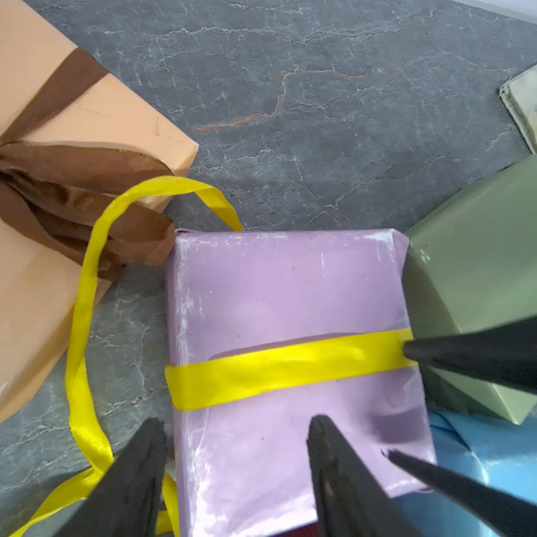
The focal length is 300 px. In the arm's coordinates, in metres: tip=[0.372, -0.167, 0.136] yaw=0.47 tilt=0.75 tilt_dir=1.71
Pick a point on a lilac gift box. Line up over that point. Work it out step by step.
Lilac gift box: at (258, 289)
Where the gripper would land: (204, 409)
Gap right in the picture ≈ 0.025 m
Gap up in the picture ≈ 0.050 m
Picture right, in the arm's axes = (cos(yaw), sin(yaw)) = (cos(0.47), sin(0.47)) = (0.892, 0.453)
Picture up, in the arm's axes = (-sin(yaw), cos(yaw)) = (-0.453, 0.892)
Move = gap right · picture right + gap up · picture up = 0.025 · (0.892, 0.453) + 0.050 · (-0.453, 0.892) = (0.000, 0.056) m
New position = tip + move = (0.372, -0.167) + (0.000, 0.056) = (0.372, -0.111) m
Length of the move = √(0.000² + 0.056²) = 0.056 m
Lined up already (within 0.02 m)? 0.056 ≥ 0.02, so no
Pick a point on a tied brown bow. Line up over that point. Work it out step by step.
Tied brown bow: at (46, 187)
Where the gripper would land: (204, 409)
Gap right in the picture ≈ -0.075 m
Gap up in the picture ≈ 0.094 m
Picture right, in the arm's axes = (cos(yaw), sin(yaw)) = (cos(0.47), sin(0.47)) = (0.892, 0.453)
Picture up, in the arm's axes = (-sin(yaw), cos(yaw)) = (-0.453, 0.892)
Move = gap right · picture right + gap up · picture up = -0.075 · (0.892, 0.453) + 0.094 · (-0.453, 0.892) = (-0.109, 0.050) m
New position = tip + move = (0.372, -0.167) + (-0.109, 0.050) = (0.263, -0.117) m
Length of the move = √((-0.109)² + 0.050²) = 0.120 m
Lined up already (within 0.02 m)? 0.120 ≥ 0.02, so no
